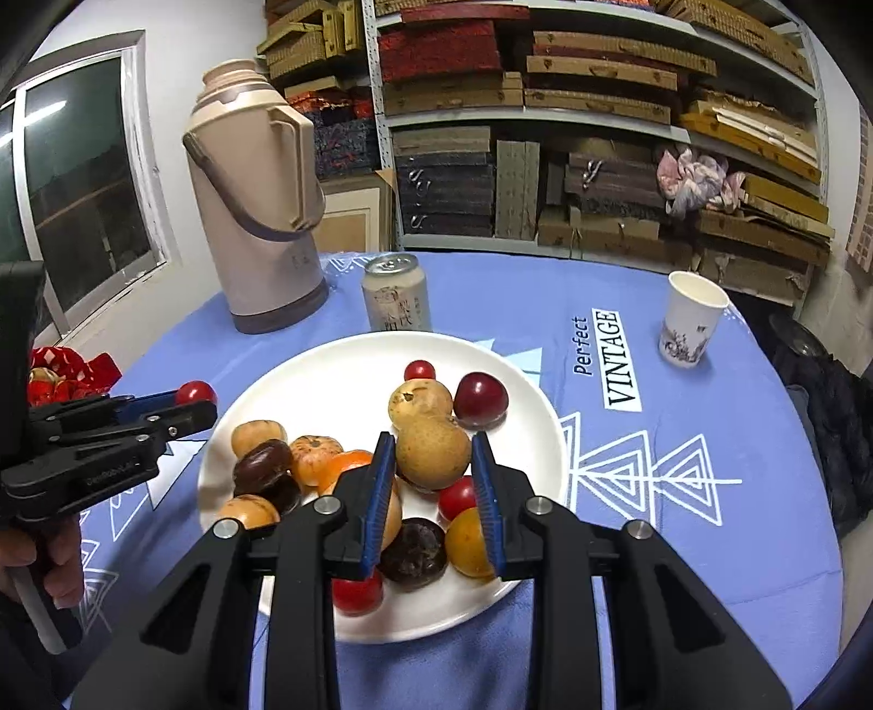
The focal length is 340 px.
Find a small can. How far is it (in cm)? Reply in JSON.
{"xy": [395, 284], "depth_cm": 30.4}
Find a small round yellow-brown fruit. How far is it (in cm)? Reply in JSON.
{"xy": [465, 540], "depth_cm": 14.5}
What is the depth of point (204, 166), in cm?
27.5
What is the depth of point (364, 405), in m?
0.281
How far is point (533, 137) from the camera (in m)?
0.995
